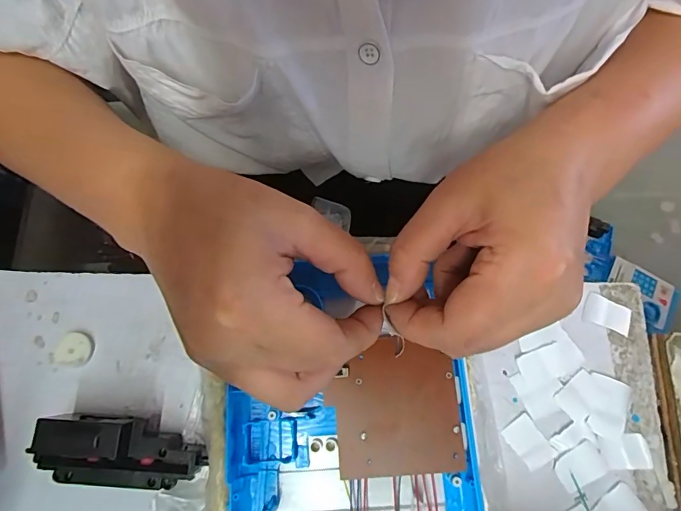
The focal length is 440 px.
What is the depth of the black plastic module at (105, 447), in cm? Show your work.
Opposite edges: (27, 448), (206, 460)
Physical size ~ 10.7 cm
Apparent size = sqrt((206 - 27)**2 + (460 - 448)**2) = 179 px
Depth = focal length * physical size / apparent size = 440 * 10.7 / 179 = 26.3 cm
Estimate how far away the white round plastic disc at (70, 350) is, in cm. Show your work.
Opposite edges: (52, 352), (93, 351)
Physical size ~ 2.8 cm
Apparent size = sqrt((93 - 52)**2 + (352 - 351)**2) = 41 px
Depth = focal length * physical size / apparent size = 440 * 2.8 / 41 = 30.0 cm
